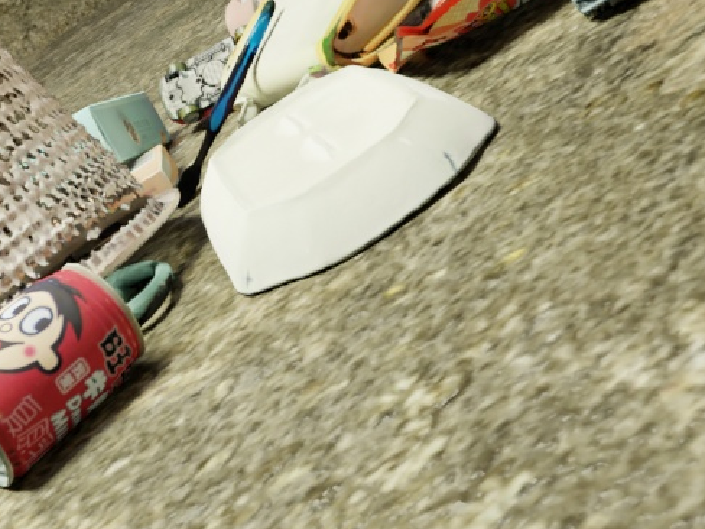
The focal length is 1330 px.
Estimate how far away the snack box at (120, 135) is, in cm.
106.0
